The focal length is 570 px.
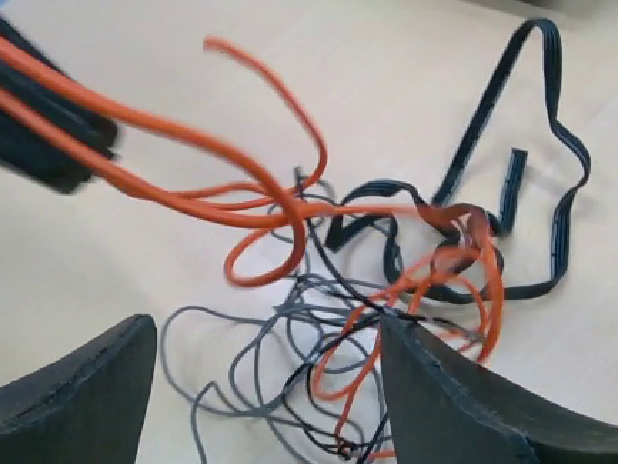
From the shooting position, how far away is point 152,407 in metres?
0.261

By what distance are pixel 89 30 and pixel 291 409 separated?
36.2 centimetres

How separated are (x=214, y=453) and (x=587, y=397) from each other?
0.154m

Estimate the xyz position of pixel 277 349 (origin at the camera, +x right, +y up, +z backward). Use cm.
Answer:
(-1.5, -5.5, -26.1)

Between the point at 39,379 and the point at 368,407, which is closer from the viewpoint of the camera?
the point at 39,379

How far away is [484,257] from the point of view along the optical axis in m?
0.246

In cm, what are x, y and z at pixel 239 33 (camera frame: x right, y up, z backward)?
(-4.9, 13.8, -39.7)

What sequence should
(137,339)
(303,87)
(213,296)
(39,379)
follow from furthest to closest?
(303,87), (213,296), (137,339), (39,379)

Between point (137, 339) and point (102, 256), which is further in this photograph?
point (102, 256)

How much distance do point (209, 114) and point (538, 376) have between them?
0.801 ft

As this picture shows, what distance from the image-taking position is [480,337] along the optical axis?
239 millimetres

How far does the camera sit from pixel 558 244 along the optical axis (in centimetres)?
24.9

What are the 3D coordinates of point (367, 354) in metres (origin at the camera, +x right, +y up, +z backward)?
(0.026, -0.054, -0.248)

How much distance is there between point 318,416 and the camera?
0.239 m

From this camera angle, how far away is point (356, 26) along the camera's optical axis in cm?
36.7

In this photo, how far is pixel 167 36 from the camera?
41.8 cm

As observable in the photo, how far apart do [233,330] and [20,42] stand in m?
0.211

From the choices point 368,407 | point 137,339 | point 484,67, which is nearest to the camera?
point 137,339

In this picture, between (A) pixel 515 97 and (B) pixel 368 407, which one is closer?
(B) pixel 368 407

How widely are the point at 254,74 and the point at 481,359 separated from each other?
0.757 feet

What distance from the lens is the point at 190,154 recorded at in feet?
1.133

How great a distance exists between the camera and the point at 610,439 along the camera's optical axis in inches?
2.61

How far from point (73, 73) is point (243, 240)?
231mm
